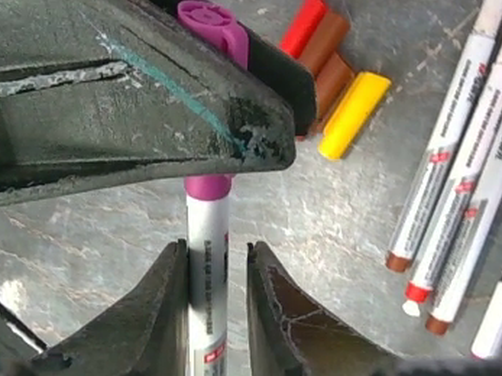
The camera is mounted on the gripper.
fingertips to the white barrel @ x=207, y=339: 0.021 m
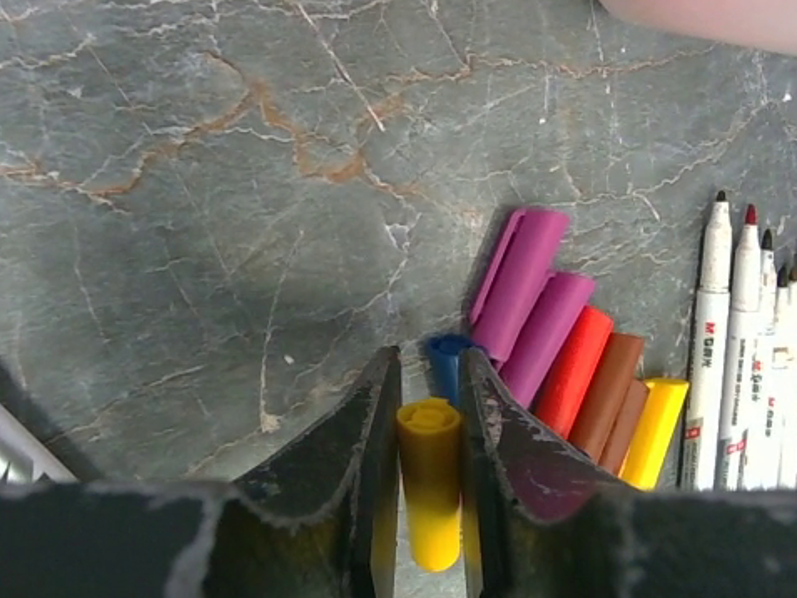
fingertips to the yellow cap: 0.031 m
